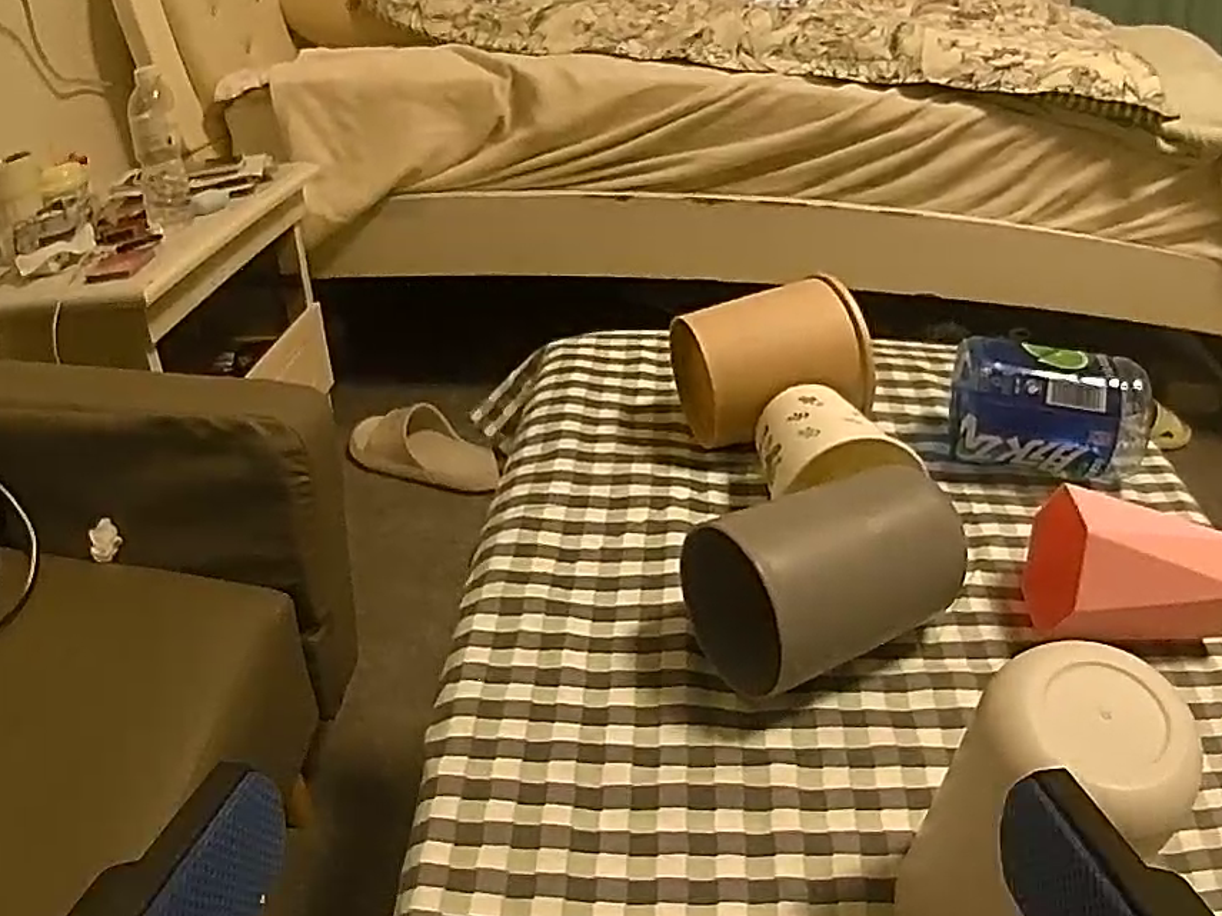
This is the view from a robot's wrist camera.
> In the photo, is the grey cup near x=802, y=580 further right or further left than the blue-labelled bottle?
left
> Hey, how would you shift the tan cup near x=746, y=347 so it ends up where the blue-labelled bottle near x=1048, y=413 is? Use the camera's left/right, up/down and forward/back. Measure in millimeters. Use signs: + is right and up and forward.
[164, -30, -5]
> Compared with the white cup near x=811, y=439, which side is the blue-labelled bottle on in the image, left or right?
right
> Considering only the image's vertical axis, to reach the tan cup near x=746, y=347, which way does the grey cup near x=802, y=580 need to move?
up
